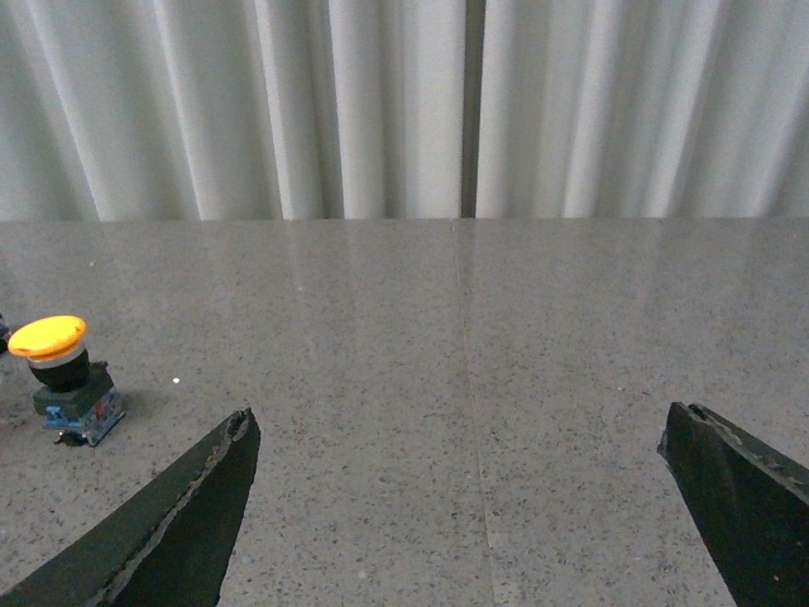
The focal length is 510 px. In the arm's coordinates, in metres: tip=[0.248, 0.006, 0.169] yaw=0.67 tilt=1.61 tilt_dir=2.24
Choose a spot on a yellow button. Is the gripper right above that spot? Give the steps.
Yellow button: pixel (61, 377)
Where the gripper would land: below the picture
Offset right in the picture: about -0.213 m
Offset up in the picture: about 0.161 m
Picture right, in the arm's axes = (cos(yaw), sin(yaw)) = (cos(0.67), sin(0.67)) = (0.784, 0.621)
Picture up, in the arm's axes = (-sin(yaw), cos(yaw)) = (-0.621, 0.784)
Move = offset right * picture right + offset up * picture up = -0.213 * (0.784, 0.621) + 0.161 * (-0.621, 0.784) = (-0.267, -0.006) m
Target = tip + move = (0.248, 0.006) + (-0.267, -0.006) = (-0.019, 0.000) m
Length of the move = sqrt((-0.267)^2 + (-0.006)^2) = 0.267 m
Lined up (within 0.02 m)? 0.267 >= 0.02, so no
